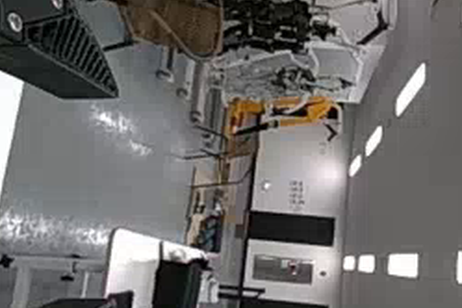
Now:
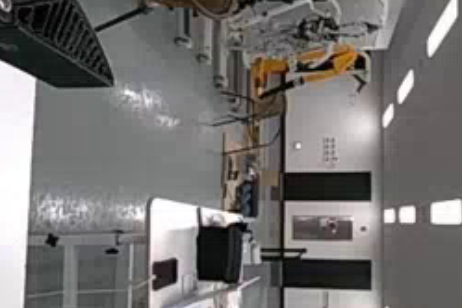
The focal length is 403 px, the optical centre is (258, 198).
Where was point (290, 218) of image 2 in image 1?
[252, 256]
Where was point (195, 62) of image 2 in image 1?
[175, 96]
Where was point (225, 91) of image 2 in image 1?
[200, 126]
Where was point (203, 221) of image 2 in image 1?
[164, 256]
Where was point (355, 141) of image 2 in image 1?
[322, 187]
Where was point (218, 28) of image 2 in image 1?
[200, 67]
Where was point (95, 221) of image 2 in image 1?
[53, 243]
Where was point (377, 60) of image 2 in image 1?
[349, 113]
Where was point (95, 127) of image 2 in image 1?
[66, 149]
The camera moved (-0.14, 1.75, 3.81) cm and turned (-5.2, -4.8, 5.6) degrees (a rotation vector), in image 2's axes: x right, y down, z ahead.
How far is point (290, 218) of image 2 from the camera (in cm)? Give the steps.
In image 1: (252, 256)
Lens distortion: small
With the camera's turn undone = (252, 256) rotated by (5.2, 4.8, -5.6) degrees = (290, 218)
Shift in x = 290 − 290 = 0 px, too small to triangulate
Depth by eye ≈ 985.0 cm
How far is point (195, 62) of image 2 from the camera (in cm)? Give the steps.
In image 1: (175, 96)
Lens distortion: small
With the camera's turn undone = (175, 96) rotated by (5.2, 4.8, -5.6) degrees = (197, 65)
Shift in y = 65 − 62 = 3 px, too small to triangulate
Depth by eye ≈ 366.1 cm
